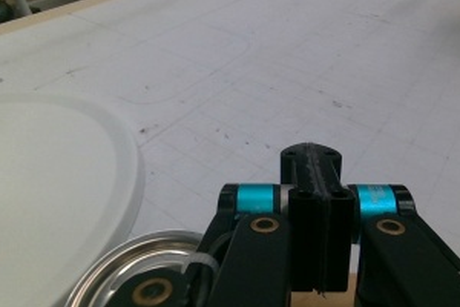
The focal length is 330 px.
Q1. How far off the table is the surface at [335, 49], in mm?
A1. 0 mm.

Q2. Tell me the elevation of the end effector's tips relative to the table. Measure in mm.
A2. 66 mm.

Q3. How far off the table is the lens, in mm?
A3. 147 mm.

